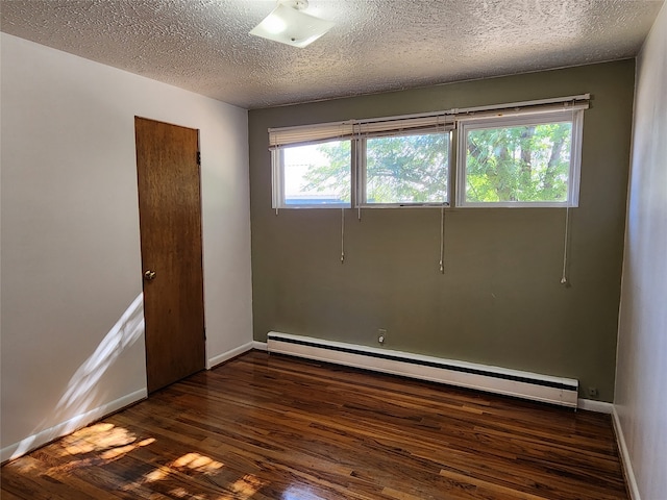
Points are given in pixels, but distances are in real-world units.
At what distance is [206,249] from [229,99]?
1409 mm

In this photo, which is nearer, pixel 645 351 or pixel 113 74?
pixel 645 351

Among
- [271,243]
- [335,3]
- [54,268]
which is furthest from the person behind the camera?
[271,243]

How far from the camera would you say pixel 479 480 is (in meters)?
2.22

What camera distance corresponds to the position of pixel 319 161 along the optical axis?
3.93 metres

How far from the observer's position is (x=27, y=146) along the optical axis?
2438 mm

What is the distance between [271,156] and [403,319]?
206 centimetres

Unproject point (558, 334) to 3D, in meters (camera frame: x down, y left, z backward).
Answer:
(0.64, -1.68, -3.05)

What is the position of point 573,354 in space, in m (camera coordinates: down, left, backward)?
(0.78, -1.78, -3.02)

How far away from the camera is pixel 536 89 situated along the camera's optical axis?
299cm

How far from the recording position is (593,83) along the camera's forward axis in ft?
9.27

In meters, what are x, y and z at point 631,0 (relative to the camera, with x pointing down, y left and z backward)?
(-1.18, -1.40, -1.92)

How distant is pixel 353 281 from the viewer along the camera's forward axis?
3.82 meters

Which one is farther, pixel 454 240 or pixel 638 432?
pixel 454 240

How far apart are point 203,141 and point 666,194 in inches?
131

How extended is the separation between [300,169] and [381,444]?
2.58 m

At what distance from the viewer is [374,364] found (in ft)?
12.1

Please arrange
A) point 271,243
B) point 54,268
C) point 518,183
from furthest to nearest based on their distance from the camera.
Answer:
point 271,243 > point 518,183 > point 54,268

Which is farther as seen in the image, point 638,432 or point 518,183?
point 518,183

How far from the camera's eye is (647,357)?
6.43 ft

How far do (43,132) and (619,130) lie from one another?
12.3ft

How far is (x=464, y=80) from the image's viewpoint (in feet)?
10.5

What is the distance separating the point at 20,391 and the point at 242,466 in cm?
142
